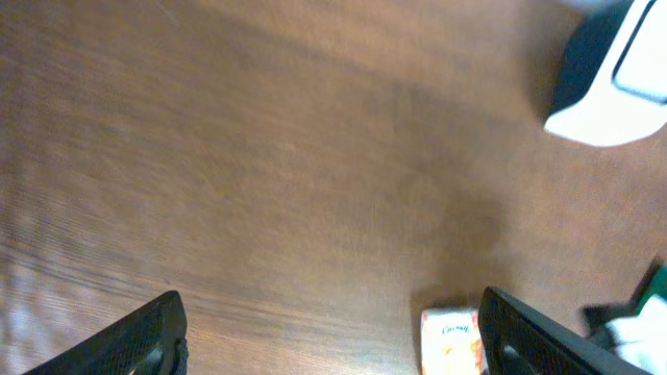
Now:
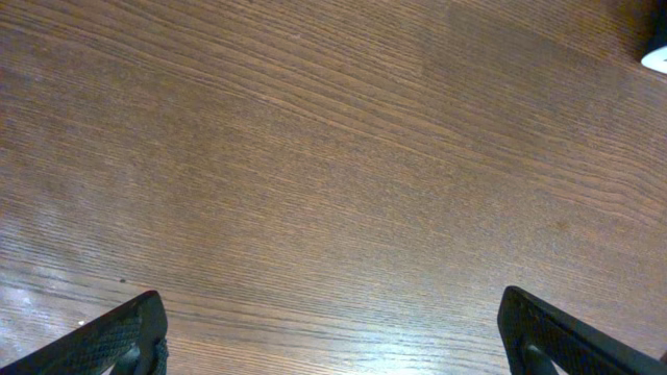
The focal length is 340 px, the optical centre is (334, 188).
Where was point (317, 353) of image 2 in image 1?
[317, 348]
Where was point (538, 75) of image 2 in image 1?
[476, 132]
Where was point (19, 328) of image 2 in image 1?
[81, 320]
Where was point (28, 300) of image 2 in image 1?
[93, 297]
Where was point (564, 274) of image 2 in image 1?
[511, 283]
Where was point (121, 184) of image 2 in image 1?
[174, 206]
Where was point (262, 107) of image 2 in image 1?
[280, 152]
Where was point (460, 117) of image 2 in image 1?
[422, 161]
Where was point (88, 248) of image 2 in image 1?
[143, 255]
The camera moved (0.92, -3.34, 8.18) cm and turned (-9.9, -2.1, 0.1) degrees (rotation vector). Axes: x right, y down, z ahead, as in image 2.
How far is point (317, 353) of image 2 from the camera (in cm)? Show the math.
In image 1: (317, 348)
Lens distortion: small
Without the rotation = (317, 348) rotated by (9.9, 2.1, -0.1) degrees = (330, 281)
Parallax in y = 281 - 353 = -72 px
Pixels from centre = 281 - 188 = 93 px
Depth = (focal length * move down - pixels from centre * move ahead) / parallax = (340 * (-3.34) - 93 * 8.18) / (-72) = (-1135.6 - 760.74) / (-72) = -1896.34 / (-72) = 26.3 cm
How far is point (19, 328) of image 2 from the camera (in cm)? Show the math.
In image 1: (81, 320)
Lens distortion: small
Without the rotation = (81, 320) rotated by (9.9, 2.1, -0.1) degrees = (112, 254)
Parallax in x = 112 - 19 = 93 px
Pixels from centre = 112 - 334 = -222 px
Depth = (focal length * move right - pixels from centre * move ahead) / parallax = (340 * 0.92 - (-222) * 8.18) / 93 = (312.8 - (-1815.96)) / 93 = 2128.76 / 93 = 22.9 cm
